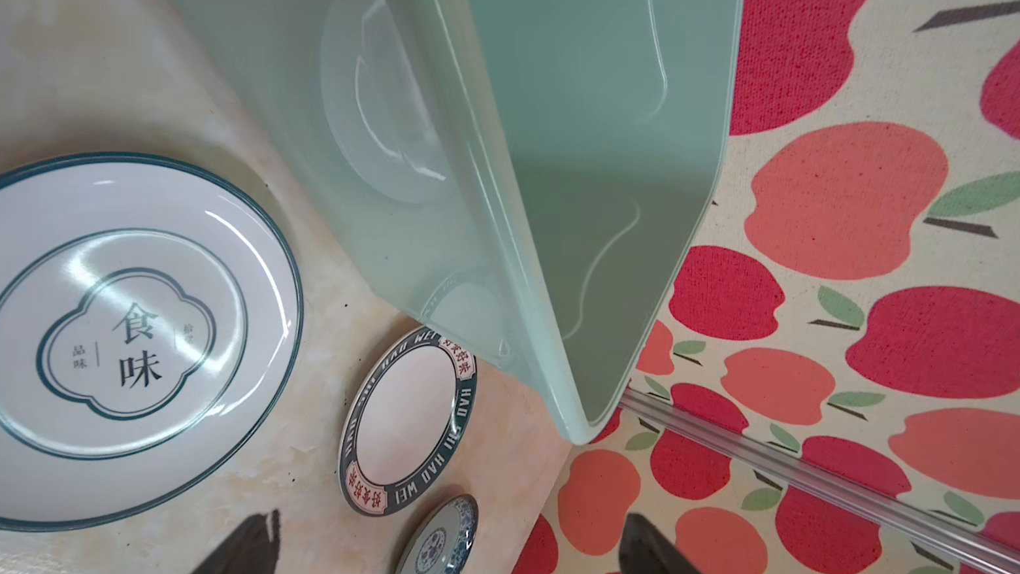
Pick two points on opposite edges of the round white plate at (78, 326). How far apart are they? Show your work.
Real span ≈ 17.1 cm
Edges: (39, 163), (110, 519)
Apparent span = √((110 − 39)² + (519 − 163)²) = 363 px
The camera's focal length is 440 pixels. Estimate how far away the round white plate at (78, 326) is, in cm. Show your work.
Depth = focal length × real span ÷ apparent span = 440 × 17.1 ÷ 363 = 20.7 cm
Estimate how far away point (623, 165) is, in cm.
37.6
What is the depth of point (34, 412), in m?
0.207
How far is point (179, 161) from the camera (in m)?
0.216
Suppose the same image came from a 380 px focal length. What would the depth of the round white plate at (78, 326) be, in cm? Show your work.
Depth = focal length × real span ÷ apparent span = 380 × 17.1 ÷ 363 = 17.9 cm
